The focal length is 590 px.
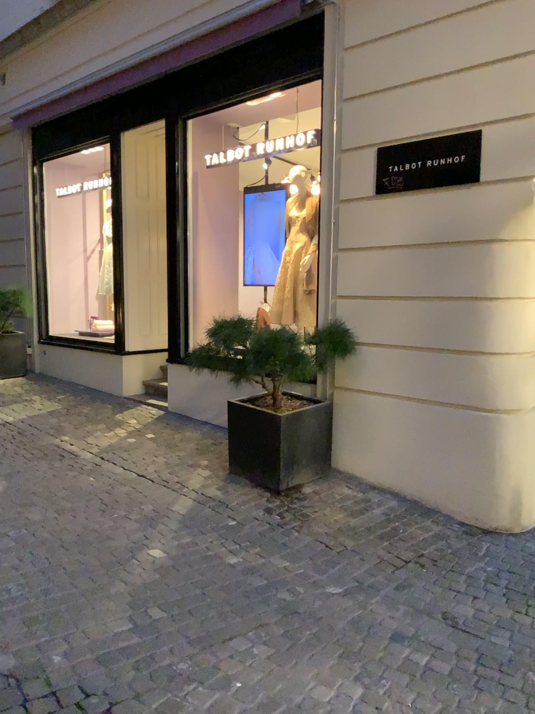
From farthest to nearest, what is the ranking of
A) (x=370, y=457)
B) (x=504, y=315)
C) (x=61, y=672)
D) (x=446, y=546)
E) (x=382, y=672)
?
1. (x=370, y=457)
2. (x=504, y=315)
3. (x=446, y=546)
4. (x=382, y=672)
5. (x=61, y=672)

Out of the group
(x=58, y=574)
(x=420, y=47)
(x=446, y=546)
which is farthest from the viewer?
(x=420, y=47)

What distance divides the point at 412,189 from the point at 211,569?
291cm

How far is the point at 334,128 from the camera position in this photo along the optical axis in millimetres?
4680

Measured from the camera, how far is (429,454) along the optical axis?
4.29 m

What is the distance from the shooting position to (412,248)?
14.1 ft

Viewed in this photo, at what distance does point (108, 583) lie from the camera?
2895 mm

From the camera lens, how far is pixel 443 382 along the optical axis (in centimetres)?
420

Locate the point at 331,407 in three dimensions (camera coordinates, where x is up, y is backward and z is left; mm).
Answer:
(-475, -4832, -534)

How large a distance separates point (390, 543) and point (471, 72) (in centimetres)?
309

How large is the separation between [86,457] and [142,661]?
2.79 meters

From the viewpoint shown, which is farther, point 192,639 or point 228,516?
point 228,516

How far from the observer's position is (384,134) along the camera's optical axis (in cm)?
438

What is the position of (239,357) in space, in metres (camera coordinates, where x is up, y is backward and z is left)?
(-0.06, -4.19, 0.19)

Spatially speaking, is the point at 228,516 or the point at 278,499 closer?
the point at 228,516

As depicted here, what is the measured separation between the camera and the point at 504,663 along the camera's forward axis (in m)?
2.53

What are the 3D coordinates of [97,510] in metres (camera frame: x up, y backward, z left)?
(-1.04, -3.81, 1.09)

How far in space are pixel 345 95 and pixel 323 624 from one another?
3.79 metres

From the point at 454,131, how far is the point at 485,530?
2.69 meters

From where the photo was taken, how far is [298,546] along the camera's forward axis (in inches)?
139

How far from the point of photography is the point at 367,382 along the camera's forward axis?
462cm

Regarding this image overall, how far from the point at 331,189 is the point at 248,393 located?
5.76 ft

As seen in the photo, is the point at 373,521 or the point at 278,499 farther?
the point at 278,499
